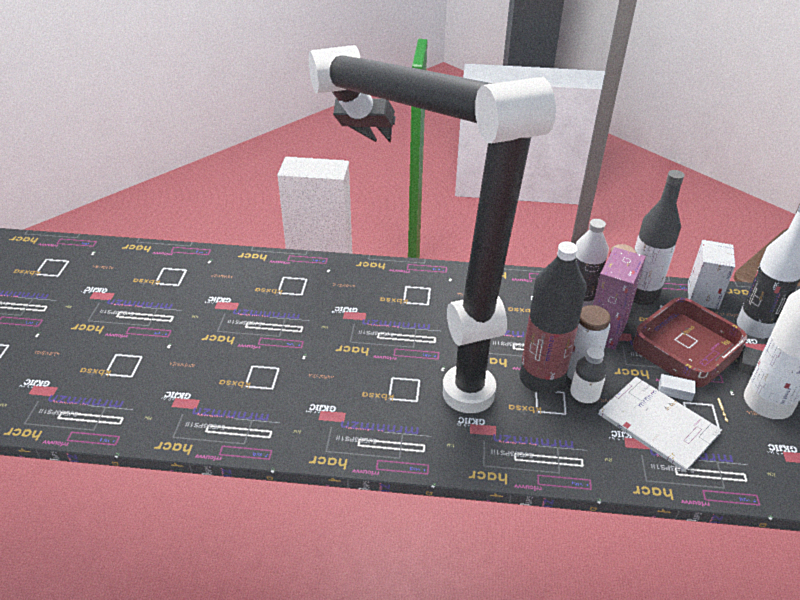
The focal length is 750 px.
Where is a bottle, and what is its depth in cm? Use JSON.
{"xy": [553, 322], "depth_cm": 128.7}
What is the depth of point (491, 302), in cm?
120.9
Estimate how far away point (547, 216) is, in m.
3.507
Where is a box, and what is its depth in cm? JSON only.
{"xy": [618, 290], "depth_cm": 140.6}
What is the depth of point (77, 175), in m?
3.438
